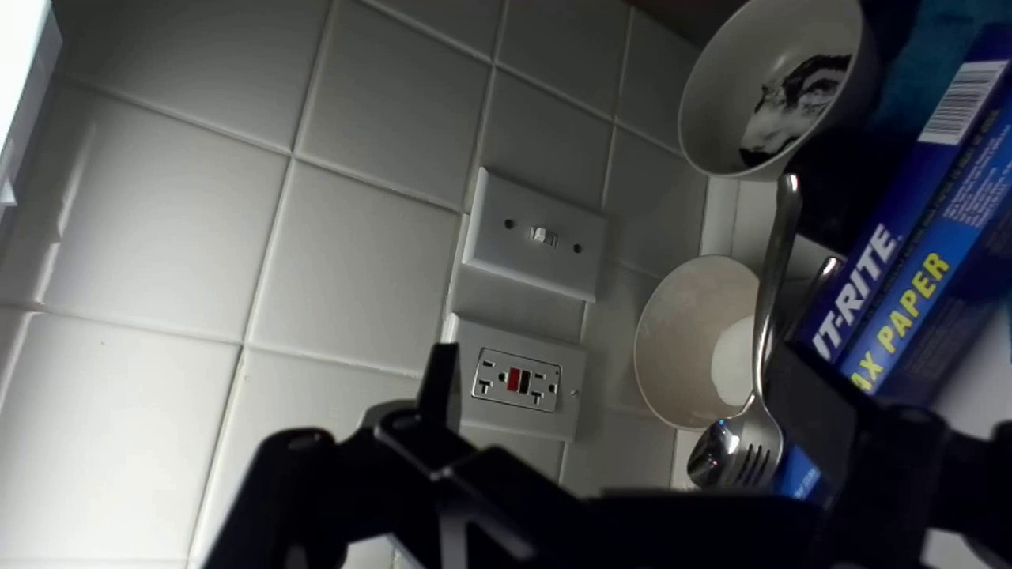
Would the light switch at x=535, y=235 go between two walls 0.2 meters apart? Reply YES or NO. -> YES
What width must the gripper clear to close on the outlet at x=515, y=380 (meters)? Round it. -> 0.03 meters
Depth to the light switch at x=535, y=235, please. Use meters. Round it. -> 0.41 meters
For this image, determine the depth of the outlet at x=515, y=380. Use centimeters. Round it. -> 40 centimeters
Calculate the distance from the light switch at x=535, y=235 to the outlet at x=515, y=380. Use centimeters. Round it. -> 10 centimeters
